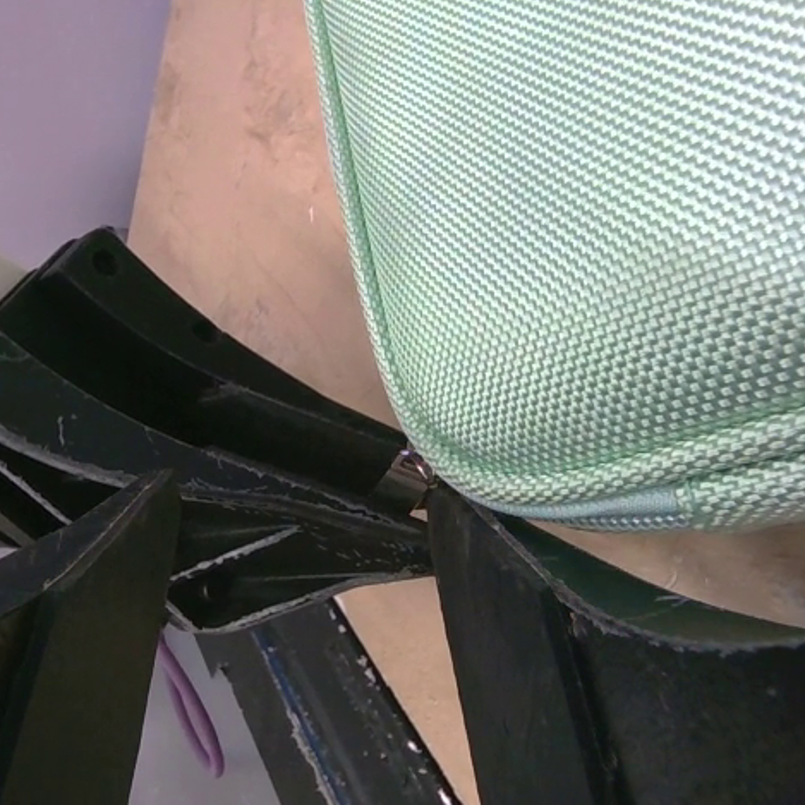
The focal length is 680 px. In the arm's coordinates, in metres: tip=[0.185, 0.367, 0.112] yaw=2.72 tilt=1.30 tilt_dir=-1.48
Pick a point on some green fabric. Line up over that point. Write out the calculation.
Green fabric: at (587, 170)
Spot straight below the gripper: (342, 484)
Error right in the picture ≈ 0.078 m
Error up in the picture ≈ 0.041 m
Picture right, in the arm's axes = (cos(yaw), sin(yaw)) = (cos(2.72), sin(2.72)) = (-0.912, 0.409)
Picture up, in the arm's axes = (-sin(yaw), cos(yaw)) = (-0.409, -0.912)
Move = error right × picture right + error up × picture up = 0.078 × (-0.912, 0.409) + 0.041 × (-0.409, -0.912) = (-0.088, -0.005) m
New position = tip + move = (0.185, 0.367) + (-0.088, -0.005) = (0.097, 0.362) m
Length of the move = √((-0.088)² + (-0.005)²) = 0.088 m
Lined up before moving (within 0.02 m)? 0.088 ≥ 0.02, so no
